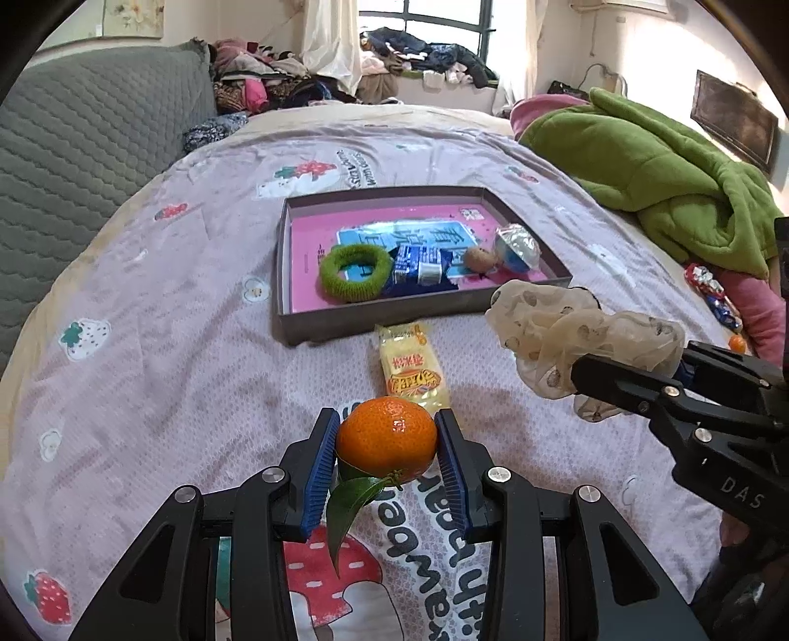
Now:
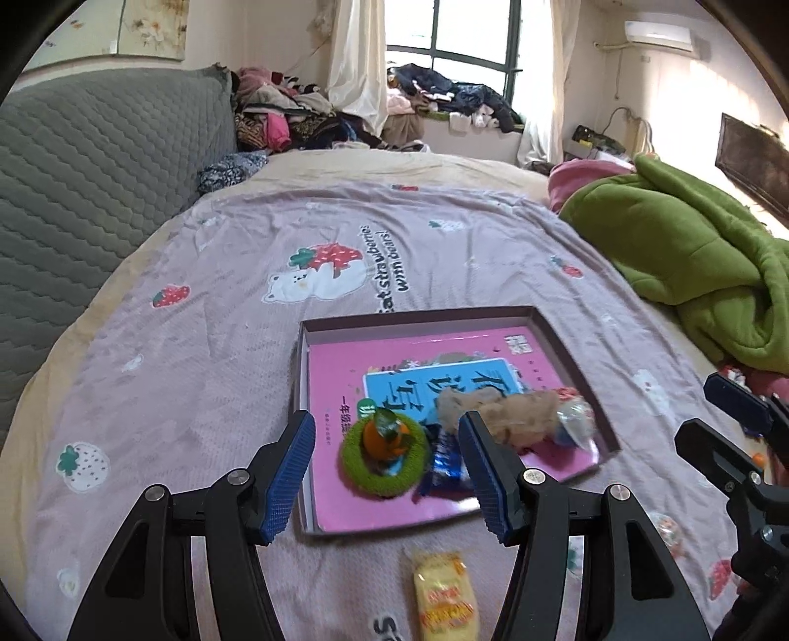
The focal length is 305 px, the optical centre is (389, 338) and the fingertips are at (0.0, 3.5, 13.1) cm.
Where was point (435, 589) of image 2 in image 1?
[399, 355]
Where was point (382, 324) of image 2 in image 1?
[353, 199]
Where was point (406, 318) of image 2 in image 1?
[374, 194]
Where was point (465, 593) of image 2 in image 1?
[430, 362]
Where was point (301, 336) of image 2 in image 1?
[284, 212]
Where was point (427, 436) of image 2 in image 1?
[389, 255]
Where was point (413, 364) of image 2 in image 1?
[379, 223]
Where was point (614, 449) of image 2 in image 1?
[566, 278]
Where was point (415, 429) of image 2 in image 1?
[379, 252]
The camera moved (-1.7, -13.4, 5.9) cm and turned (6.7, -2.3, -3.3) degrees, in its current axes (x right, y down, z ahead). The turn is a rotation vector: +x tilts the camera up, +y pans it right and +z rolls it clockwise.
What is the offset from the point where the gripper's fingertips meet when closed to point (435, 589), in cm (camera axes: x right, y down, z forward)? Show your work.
Match in image 1: (399, 355)
Lens distortion: too large to triangulate
Depth by eye ≈ 15.5 cm
Right of the camera ≈ 3.2 cm
Down from the camera ≈ 17.3 cm
Offset = (right, down, depth) − fingertips = (3.2, 17.3, 15.5) − (0.0, 3.5, 13.1) = (3.2, 13.8, 2.4) cm
If I closed now, would that point be between the fingertips? no
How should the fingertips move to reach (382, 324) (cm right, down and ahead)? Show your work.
Match in image 1: (353, 199)
Lens distortion: too large to triangulate
Depth by eye ≈ 35.8 cm
Right of the camera = (x − centre x) × depth / focal length = (382 − 389) × 35.8 / 305 = -0.8 cm
Down from the camera = (y − centre y) × depth / focal length = (324 − 338) × 35.8 / 305 = -1.6 cm
Offset = (right, down, depth) − fingertips = (-0.8, -1.6, 35.8) − (0.0, 3.5, 13.1) = (-0.8, -5.1, 22.7) cm
If I closed now, would that point be between the fingertips? no
